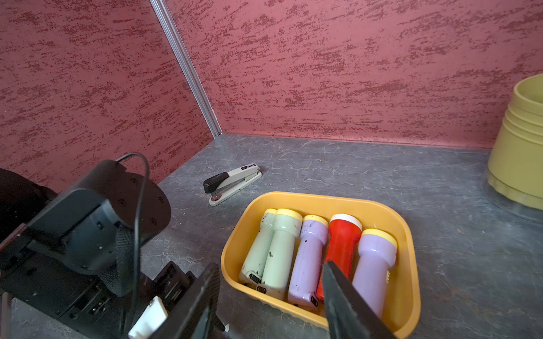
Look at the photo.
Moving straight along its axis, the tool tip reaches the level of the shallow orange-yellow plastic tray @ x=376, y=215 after sixteen centimetres.
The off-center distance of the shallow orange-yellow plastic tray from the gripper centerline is sixteen centimetres right.
